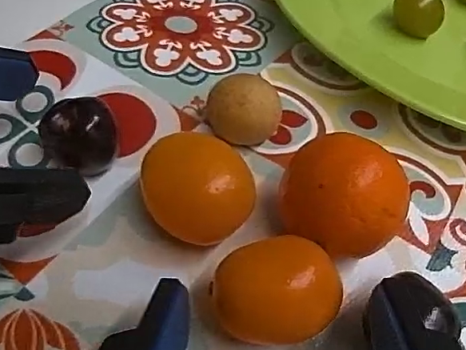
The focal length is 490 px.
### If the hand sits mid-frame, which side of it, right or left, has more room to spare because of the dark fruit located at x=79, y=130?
right

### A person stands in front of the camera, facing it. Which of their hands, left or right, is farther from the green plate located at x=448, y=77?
right

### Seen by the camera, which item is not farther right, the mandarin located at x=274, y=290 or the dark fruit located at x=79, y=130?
the dark fruit

